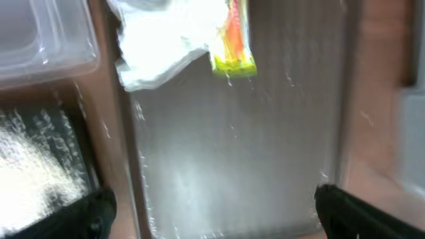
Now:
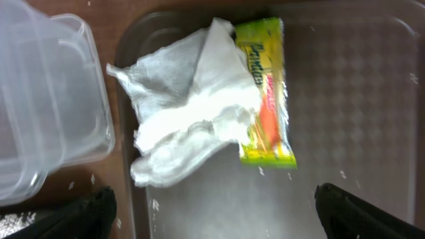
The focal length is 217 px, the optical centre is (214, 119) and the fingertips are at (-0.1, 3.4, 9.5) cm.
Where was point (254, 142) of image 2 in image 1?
[223, 53]
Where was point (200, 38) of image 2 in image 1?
out of view
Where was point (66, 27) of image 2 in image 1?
out of view
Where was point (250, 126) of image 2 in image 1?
[220, 37]
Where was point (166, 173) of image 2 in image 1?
[152, 78]
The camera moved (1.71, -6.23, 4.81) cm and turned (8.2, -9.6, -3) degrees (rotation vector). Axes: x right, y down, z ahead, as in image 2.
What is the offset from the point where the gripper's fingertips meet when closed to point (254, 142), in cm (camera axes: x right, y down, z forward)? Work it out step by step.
Same point in image 1: (223, 53)
Lens distortion: small
With the camera's turn undone = (223, 53) rotated by (-8.2, 9.6, 3) degrees = (262, 86)
Disparity in y = 86 - 142 = -56 px
Pixels from centre = 86 - 119 = -33 px
Depth = (focal length * move down - pixels from centre * move ahead) / disparity = (217 * (-6.23) - (-33) * 4.81) / (-56) = (-1351.91 - (-158.73)) / (-56) = -1193.18 / (-56) = 21.3 cm
Right of the camera = (x - centre x) * depth / focal length = (254 - 214) * 21.3 / 217 = 3.9 cm
Down from the camera = (y - centre y) * depth / focal length = (142 - 119) * 21.3 / 217 = 2.3 cm
From the fingertips = (right, down, depth) - fingertips = (3.9, 2.3, 21.3) - (-0.1, 3.4, 9.5) = (4.0, -1.1, 11.8) cm
Would closing now pinch that exact spot? no
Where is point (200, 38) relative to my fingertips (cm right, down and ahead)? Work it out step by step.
Same point in image 1: out of view, so can't triangulate
Estimated depth: about 19.8 cm
Right of the camera = (x - centre x) * depth / focal length = (200 - 214) * 19.8 / 217 = -1.3 cm
Down from the camera = (y - centre y) * depth / focal length = (38 - 119) * 19.8 / 217 = -7.4 cm
From the fingertips = (right, down, depth) - fingertips = (-1.3, -7.4, 19.8) - (-0.1, 3.4, 9.5) = (-1.2, -10.8, 10.3) cm
Would closing now pinch that exact spot? no
